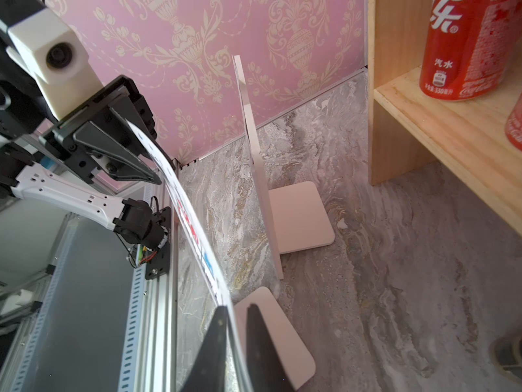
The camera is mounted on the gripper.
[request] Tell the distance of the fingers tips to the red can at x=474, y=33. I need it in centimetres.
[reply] Around 27.5 cm, I'd say.
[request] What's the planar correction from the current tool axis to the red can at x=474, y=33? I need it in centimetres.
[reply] Shift 19.6 cm to the right and 11.6 cm up.
